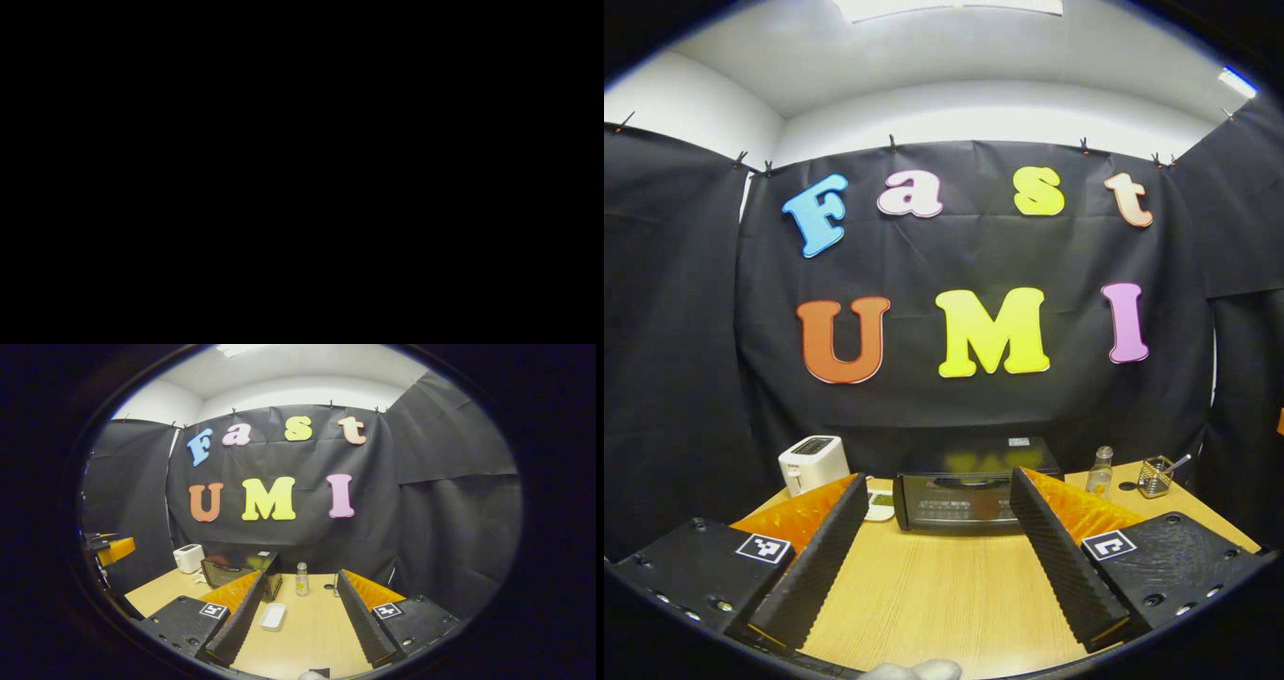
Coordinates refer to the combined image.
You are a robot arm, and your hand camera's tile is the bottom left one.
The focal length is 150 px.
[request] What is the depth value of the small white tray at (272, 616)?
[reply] Somewhere near 42.6 cm.
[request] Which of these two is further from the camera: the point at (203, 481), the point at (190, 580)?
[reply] The point at (203, 481) is deeper.
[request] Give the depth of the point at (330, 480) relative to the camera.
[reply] Close to 89.7 cm.
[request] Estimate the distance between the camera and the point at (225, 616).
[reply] Roughly 6.0 cm.
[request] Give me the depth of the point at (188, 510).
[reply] Somewhere near 98.7 cm.
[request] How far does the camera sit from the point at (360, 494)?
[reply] Maybe 88.8 cm.
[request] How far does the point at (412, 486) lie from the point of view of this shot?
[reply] Looks like 67.2 cm.
